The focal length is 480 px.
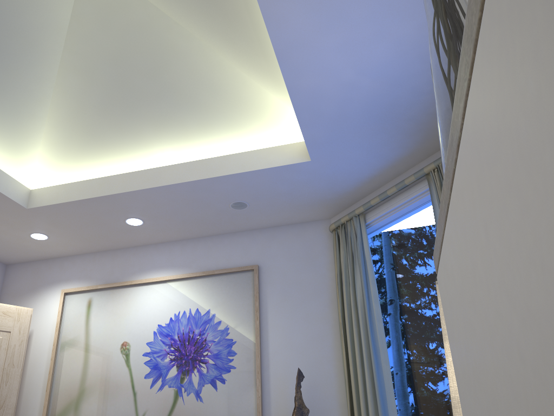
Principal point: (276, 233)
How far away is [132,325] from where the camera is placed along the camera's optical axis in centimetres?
367

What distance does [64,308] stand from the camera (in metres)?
3.89

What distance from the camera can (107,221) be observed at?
3.52 meters

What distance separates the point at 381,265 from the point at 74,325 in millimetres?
2436

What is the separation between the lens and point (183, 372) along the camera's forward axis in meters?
3.43

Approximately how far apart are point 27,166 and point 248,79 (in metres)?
1.70

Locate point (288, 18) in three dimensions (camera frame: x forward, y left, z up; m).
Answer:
(1.94, -0.05, 0.87)

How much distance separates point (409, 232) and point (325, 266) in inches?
28.2

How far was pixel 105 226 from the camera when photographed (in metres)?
3.60

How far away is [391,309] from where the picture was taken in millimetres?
3030

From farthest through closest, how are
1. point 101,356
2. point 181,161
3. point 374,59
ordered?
1. point 101,356
2. point 181,161
3. point 374,59

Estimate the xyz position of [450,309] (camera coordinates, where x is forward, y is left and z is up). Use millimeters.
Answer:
(528, -191, -83)

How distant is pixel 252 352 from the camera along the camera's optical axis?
3.36 metres

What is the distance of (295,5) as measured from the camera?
1.88m

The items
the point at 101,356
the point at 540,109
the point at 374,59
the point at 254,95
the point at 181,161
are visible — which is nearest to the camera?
the point at 540,109

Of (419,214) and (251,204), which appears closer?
(419,214)

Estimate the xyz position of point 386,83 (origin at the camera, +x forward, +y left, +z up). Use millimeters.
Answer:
(2305, -527, 724)

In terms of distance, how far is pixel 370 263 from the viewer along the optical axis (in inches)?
123

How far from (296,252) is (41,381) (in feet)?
7.20

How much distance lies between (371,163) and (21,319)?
114 inches

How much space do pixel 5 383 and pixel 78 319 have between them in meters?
0.66

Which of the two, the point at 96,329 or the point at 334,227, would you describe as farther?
the point at 96,329

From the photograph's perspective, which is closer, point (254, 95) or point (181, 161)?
point (254, 95)
